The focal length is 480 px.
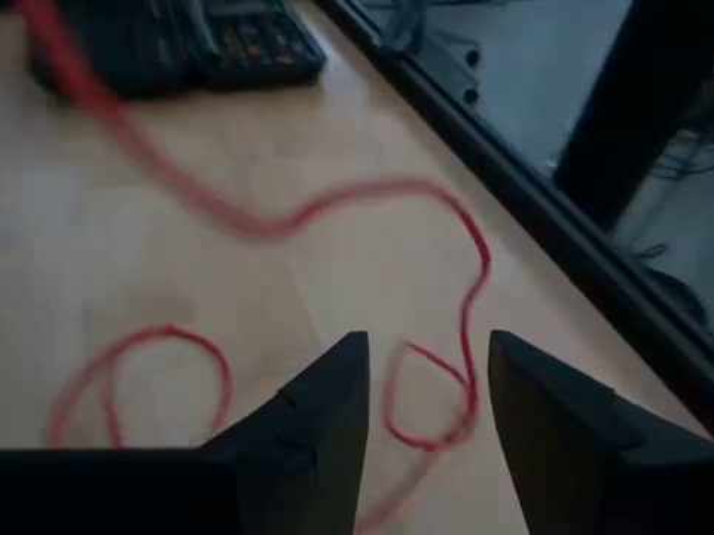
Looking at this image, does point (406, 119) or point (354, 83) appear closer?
point (406, 119)

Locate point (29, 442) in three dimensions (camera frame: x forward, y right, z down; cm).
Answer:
(16.7, -11.0, 5.9)

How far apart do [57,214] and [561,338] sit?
247 millimetres

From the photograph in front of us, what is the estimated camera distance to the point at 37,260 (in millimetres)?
221

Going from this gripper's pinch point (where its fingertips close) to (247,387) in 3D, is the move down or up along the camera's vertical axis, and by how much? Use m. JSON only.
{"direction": "down", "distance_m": 0.027}

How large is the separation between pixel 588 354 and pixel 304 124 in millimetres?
218

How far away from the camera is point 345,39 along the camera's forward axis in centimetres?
40.9

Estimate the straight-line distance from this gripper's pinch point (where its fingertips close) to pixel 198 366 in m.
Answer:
0.115

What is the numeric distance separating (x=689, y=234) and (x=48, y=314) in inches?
69.76

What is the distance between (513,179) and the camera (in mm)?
262

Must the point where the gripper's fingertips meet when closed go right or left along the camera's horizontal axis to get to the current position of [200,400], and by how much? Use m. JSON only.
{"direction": "left", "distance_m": 0.074}

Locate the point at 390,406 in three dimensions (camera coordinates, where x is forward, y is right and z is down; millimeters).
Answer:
(184, 13, 53)

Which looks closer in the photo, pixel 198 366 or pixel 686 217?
pixel 198 366

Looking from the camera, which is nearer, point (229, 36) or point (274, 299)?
point (274, 299)

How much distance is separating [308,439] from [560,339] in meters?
0.180

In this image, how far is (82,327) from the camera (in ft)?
0.651

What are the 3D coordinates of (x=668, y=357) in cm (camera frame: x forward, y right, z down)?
(19.6, 13.2, 3.8)

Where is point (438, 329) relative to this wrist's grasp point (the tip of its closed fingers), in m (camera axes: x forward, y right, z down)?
(0.102, 0.019, 0.008)

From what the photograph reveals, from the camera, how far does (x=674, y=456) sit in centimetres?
5.3

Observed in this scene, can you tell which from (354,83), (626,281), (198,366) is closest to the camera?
(198,366)

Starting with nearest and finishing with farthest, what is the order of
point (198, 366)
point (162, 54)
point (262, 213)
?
point (198, 366) → point (262, 213) → point (162, 54)

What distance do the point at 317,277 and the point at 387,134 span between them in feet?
0.435

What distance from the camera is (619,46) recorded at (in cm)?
66.3

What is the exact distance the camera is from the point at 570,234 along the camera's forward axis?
0.768ft

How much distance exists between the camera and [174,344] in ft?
0.644

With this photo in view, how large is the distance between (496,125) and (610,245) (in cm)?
177.6

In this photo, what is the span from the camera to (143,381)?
184 millimetres
